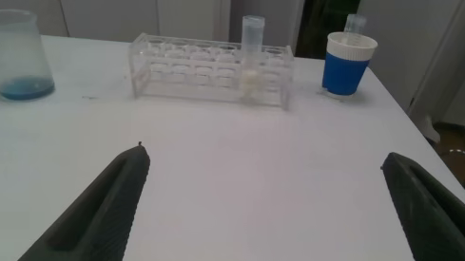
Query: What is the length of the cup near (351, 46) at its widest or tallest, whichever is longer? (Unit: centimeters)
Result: approximately 9.8 cm
